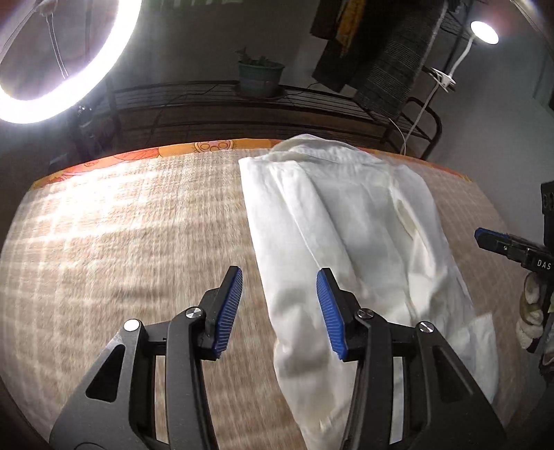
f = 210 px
I'm trying to tell which is farther from the camera, the potted plant near (260,76) or the white garment near (350,249). Use a full sentence. -> Out of the potted plant near (260,76) and the white garment near (350,249), the one further from the camera is the potted plant.
In this photo, does the black metal rack near (242,103) lie less than 100cm from the point the shot was taken from? Answer yes or no. -> Yes.
Guess how far the tan checked bed cover near (121,242) is from the lens. Use a full sentence. -> The camera is separated from the tan checked bed cover near (121,242) by 15.6cm.
